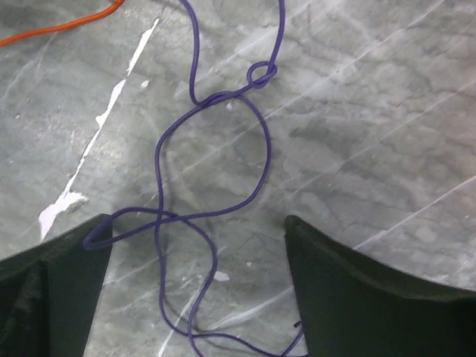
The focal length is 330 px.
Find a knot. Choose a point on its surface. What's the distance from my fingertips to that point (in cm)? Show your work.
Where the fingertips would meet: pixel (196, 221), depth: about 14.9 cm
Knot: pixel (260, 82), depth: about 13.5 cm
Forward = object depth - fingertip depth = 13.5 - 14.9 = -1.4 cm
Right of the fingertips: about 2.7 cm
Down from the fingertips: about -5.9 cm
Straight-line distance = sqrt(forward^2 + right^2 + down^2) = sqrt((-1.4)^2 + 2.7^2 + (-5.9)^2) = 6.6 cm
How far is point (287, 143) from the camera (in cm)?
14.2
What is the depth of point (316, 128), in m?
0.14
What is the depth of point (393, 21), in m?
0.13
